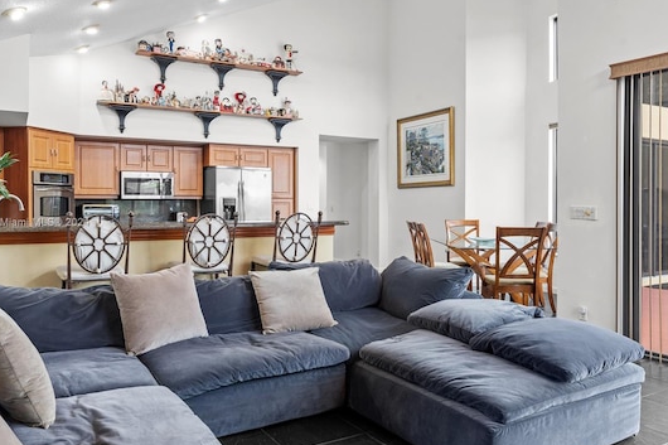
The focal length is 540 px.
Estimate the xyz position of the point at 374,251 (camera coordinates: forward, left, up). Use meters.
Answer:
(8.46, -0.64, -0.45)

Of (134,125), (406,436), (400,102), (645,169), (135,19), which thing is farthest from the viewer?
(400,102)

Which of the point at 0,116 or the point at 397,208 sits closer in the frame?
the point at 0,116

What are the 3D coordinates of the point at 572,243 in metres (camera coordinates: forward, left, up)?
(4.49, -1.98, -0.18)

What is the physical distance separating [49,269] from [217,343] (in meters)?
1.90

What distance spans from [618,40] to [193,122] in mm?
4995

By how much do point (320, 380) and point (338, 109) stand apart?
18.9ft

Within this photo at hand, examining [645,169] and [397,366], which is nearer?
[397,366]

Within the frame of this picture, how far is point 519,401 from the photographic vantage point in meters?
2.19

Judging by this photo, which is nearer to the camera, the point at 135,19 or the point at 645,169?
the point at 645,169

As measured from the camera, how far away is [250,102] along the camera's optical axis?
24.5ft

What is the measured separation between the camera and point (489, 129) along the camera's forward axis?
7085mm

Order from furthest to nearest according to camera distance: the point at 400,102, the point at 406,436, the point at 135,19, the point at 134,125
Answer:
the point at 400,102, the point at 134,125, the point at 135,19, the point at 406,436

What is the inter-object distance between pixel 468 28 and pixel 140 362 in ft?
19.4

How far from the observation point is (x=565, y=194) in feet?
14.9

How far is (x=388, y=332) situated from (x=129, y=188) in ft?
15.7

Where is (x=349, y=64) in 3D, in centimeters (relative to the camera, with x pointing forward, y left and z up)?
(816, -24, 237)

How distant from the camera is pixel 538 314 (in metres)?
3.19

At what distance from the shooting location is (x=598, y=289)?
14.2ft

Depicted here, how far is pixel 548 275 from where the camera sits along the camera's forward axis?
510 centimetres

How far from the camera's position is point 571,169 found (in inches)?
177

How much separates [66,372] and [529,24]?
6943 mm

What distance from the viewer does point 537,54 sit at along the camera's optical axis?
7.10 m
